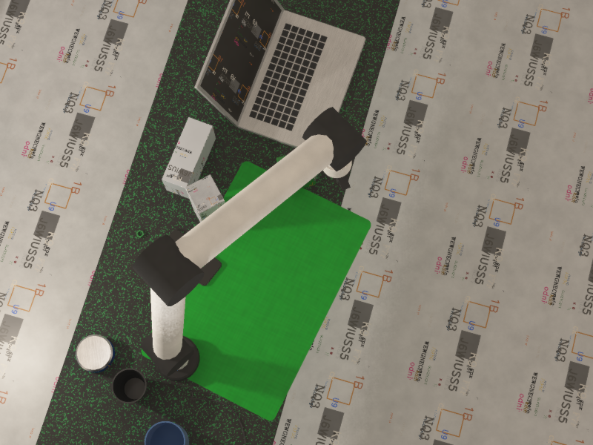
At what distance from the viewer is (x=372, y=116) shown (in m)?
3.167

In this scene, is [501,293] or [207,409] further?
[501,293]

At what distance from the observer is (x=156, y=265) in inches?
61.57

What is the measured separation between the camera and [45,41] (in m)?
3.224

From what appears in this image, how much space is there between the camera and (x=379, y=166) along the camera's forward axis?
3.128 metres

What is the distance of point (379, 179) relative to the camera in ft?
10.229

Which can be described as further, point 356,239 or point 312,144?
point 356,239

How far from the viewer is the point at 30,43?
3222 mm

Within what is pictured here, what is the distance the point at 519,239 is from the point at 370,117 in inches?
23.77

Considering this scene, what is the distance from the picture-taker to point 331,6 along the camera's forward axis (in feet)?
8.272

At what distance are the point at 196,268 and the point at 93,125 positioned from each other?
1.691 meters

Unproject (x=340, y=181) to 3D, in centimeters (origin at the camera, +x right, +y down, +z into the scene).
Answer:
(8.6, -8.0, 194.5)

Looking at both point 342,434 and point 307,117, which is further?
point 342,434

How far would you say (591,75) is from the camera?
3203mm

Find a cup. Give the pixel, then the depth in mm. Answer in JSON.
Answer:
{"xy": [129, 386], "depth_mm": 2290}

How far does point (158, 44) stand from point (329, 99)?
0.975 metres

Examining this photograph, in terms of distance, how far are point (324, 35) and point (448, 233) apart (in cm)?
87.2

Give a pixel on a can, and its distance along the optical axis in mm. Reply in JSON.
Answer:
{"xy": [95, 353], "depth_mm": 2276}

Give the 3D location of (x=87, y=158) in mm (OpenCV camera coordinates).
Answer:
(-657, -202, 3131)
